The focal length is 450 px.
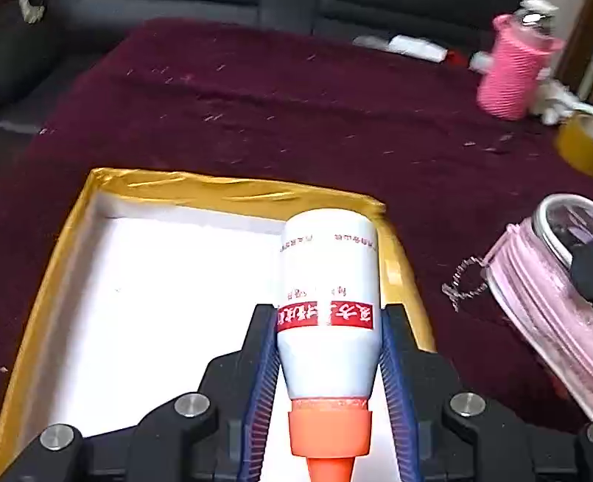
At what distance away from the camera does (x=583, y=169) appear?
0.543 m

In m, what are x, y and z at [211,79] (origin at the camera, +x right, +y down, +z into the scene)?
(-0.109, -0.198, 0.533)

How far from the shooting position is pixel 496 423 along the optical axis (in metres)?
0.073

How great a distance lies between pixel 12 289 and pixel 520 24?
656 millimetres

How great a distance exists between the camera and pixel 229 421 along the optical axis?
8.1cm

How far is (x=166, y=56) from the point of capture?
1.848 feet

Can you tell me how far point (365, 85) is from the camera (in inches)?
23.34

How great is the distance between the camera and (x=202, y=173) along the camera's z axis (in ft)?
1.315

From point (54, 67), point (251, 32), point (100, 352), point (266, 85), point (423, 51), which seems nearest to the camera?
point (100, 352)

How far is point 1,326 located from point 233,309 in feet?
0.520

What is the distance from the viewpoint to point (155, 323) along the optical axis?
278 mm

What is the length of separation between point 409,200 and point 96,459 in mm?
392

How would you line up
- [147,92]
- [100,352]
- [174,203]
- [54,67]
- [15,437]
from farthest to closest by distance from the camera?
[54,67], [147,92], [174,203], [100,352], [15,437]

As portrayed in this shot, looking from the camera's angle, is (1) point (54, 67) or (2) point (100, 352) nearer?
(2) point (100, 352)

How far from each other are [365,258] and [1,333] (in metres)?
0.249

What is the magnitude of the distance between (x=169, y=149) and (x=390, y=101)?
309mm

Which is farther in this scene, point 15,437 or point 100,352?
point 100,352

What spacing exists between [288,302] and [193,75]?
19.33 inches

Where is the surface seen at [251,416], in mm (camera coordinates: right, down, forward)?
(-9, 35, 85)

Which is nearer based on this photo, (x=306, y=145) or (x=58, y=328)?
(x=58, y=328)

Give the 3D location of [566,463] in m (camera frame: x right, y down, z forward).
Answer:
(0.047, 0.042, 0.064)

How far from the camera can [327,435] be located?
10.1 centimetres

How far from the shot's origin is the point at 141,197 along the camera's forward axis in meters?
0.331
